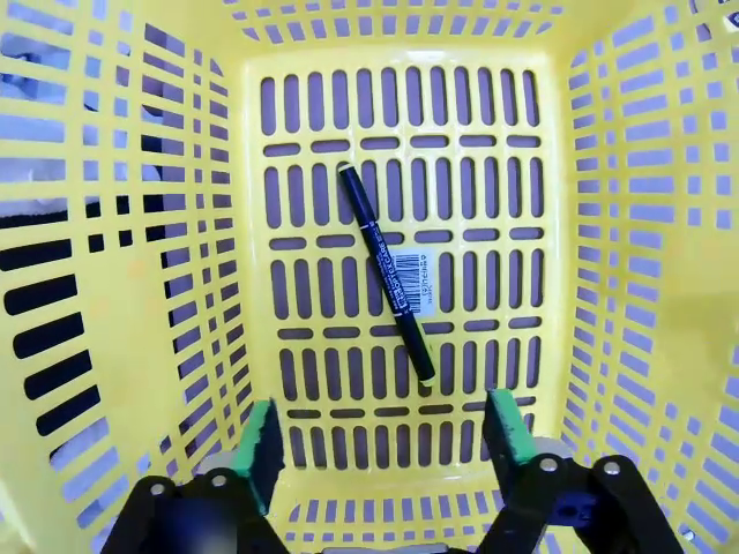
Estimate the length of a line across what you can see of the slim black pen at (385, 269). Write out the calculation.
Physical size ≈ 13.3 cm
Opposite edges: (344, 164), (430, 381)
Size in the image = √((430 − 344)² + (381 − 164)²) = 233 px
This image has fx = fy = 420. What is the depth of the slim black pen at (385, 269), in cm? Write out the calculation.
Depth = focal length × physical size / size in the image = 420 × 13.3 / 233 = 24.0 cm
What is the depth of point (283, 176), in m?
0.23
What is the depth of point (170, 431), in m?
0.15
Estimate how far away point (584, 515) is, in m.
0.08
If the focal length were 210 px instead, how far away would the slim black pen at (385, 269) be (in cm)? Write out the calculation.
Depth = focal length × physical size / size in the image = 210 × 13.3 / 233 = 12.0 cm
